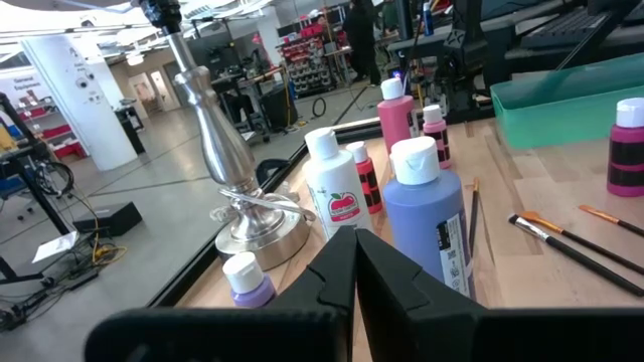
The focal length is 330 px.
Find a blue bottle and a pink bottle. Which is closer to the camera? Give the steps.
Blue bottle: at (421, 194), depth: about 21.1 cm
Pink bottle: at (396, 106), depth: about 45.2 cm
Depths: 21.1 < 45.2
Closer: blue bottle
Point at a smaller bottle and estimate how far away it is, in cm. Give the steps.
Position in the image: (254, 290)
Edge pixels: (232, 288), (262, 273)
Size in the image = sqrt((262 - 232)^2 + (288 - 273)^2) = 34 px
Actual size: about 3.1 cm
Depth = focal length * actual size / size in the image = 330 * 3.1 / 34 = 30.1 cm
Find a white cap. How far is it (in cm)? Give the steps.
Position in the image: (415, 154)
Edge pixels: (392, 166), (437, 157)
Size in the image = sqrt((437 - 392)^2 + (166 - 157)^2) = 46 px
Actual size: about 2.9 cm
Depth = focal length * actual size / size in the image = 330 * 2.9 / 46 = 20.8 cm
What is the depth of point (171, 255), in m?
2.059
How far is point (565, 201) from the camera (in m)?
0.359
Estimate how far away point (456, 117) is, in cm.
66.1
